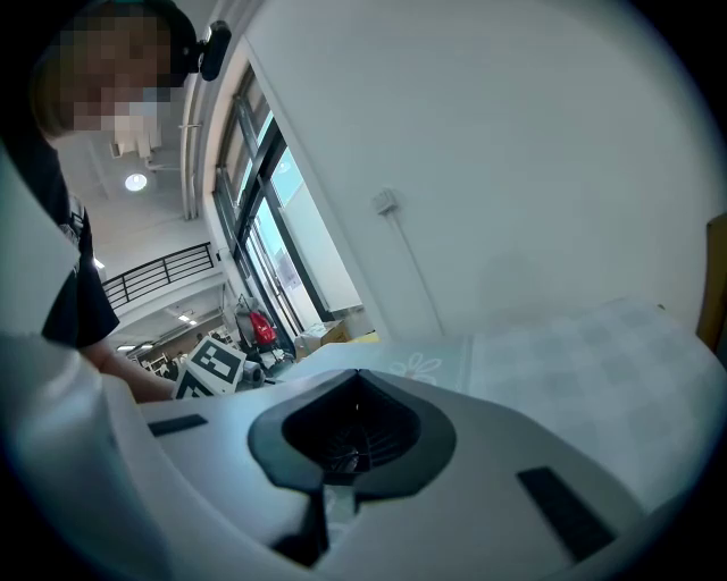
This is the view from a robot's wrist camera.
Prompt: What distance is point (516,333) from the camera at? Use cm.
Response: About 30.4 cm.

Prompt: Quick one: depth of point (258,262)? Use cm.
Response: About 254.4 cm.

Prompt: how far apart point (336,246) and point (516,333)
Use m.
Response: About 0.840 m.

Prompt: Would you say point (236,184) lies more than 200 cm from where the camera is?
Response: Yes.

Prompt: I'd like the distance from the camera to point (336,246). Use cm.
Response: About 90.8 cm.

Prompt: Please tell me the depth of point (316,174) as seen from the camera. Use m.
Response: About 0.828 m.

